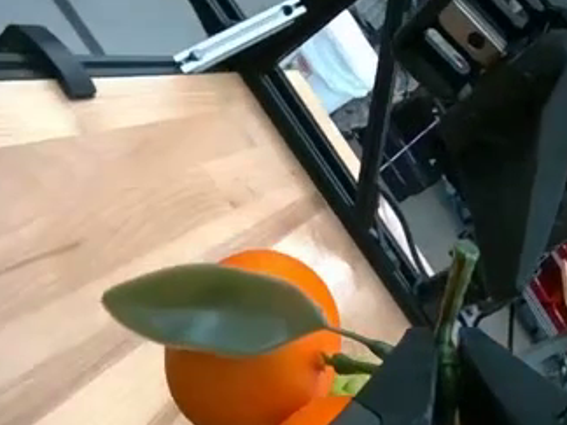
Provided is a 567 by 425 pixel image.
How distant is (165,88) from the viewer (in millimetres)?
536

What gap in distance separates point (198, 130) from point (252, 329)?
44.4cm

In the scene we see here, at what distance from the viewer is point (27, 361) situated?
29.7cm

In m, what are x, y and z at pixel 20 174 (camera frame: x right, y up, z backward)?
(-0.150, 0.021, -0.361)

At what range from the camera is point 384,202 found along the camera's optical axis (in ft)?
2.691

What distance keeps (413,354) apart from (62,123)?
372 mm

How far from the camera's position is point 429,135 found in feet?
11.469

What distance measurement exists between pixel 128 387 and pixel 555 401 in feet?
0.981

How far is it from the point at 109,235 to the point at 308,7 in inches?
14.17

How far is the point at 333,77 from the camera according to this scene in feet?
7.417

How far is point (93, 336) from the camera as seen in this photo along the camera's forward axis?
1.091 ft

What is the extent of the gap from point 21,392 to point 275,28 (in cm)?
44.6

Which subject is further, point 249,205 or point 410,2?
point 410,2

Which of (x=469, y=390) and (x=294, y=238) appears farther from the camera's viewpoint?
(x=294, y=238)

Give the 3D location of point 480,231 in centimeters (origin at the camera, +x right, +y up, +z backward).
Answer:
(6.0, -0.6, -16.7)

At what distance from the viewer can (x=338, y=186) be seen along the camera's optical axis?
671 mm

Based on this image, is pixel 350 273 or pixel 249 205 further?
pixel 350 273

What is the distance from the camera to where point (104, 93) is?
0.463 meters

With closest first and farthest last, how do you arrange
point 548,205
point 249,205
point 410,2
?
point 548,205 < point 249,205 < point 410,2

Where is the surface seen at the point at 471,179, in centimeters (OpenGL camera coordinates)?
(6.3, 1.1, -18.2)

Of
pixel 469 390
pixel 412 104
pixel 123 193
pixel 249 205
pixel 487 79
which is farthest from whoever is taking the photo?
pixel 412 104

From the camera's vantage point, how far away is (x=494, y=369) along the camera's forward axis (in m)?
0.079

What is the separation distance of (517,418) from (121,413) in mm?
291
